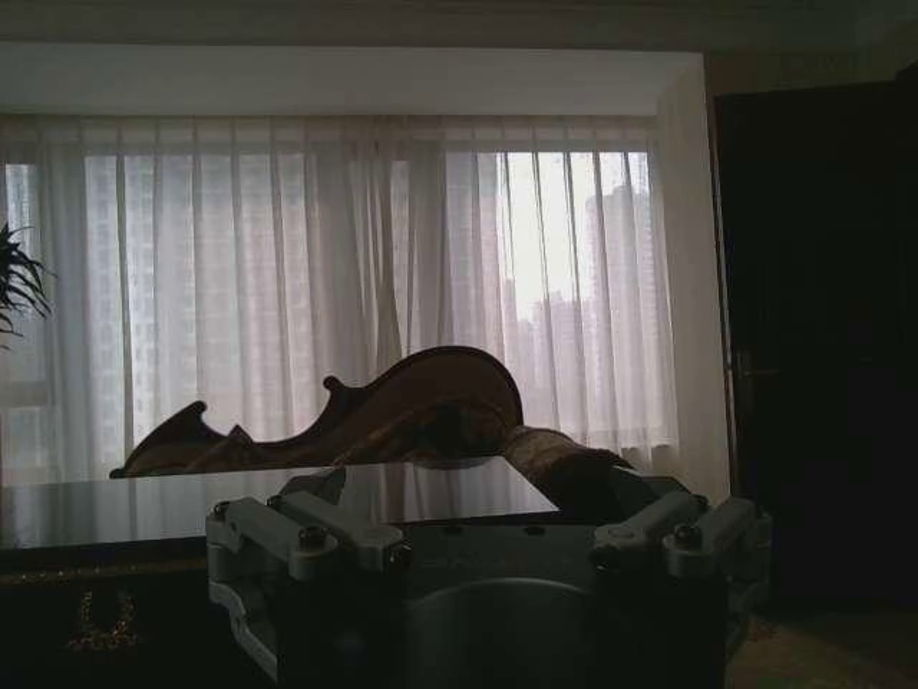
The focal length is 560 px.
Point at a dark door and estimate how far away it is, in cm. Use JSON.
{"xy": [818, 346], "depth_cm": 205.9}
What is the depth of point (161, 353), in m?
2.800
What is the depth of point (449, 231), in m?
3.012
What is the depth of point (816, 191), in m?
2.074
